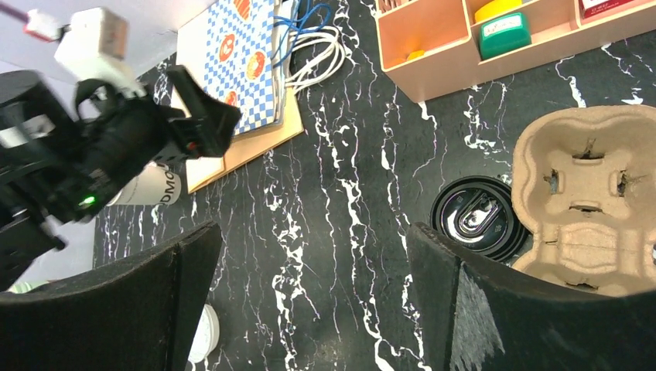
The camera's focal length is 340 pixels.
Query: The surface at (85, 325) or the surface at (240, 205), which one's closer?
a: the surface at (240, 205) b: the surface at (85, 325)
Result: b
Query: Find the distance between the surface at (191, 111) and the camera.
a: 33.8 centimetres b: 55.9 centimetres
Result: a
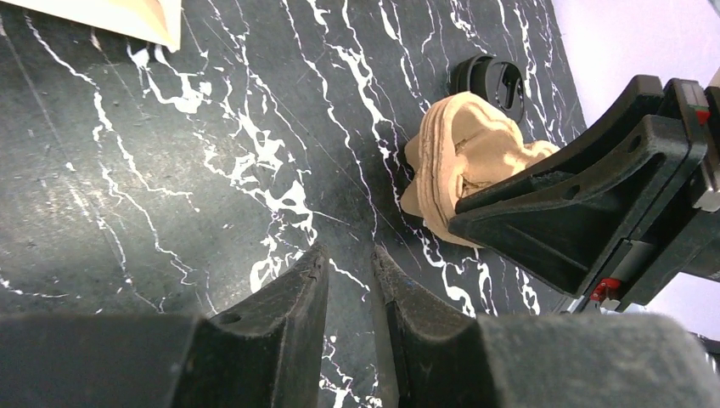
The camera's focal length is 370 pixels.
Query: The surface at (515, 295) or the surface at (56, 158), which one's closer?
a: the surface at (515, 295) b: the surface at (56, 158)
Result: b
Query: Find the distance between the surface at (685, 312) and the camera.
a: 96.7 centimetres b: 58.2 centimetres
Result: b
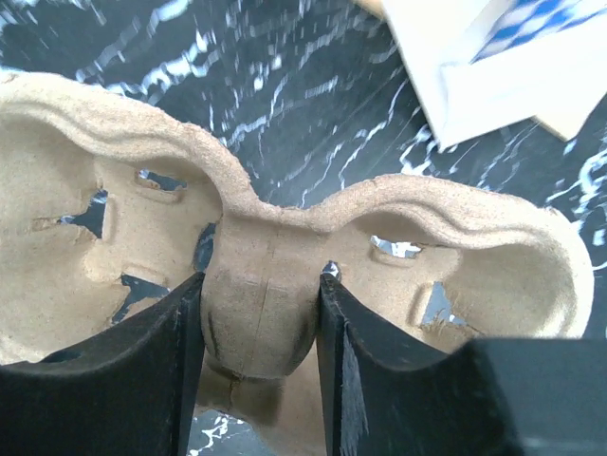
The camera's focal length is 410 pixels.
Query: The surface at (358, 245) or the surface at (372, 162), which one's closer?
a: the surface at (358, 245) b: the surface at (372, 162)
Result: a
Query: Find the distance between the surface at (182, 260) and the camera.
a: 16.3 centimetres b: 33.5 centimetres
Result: a
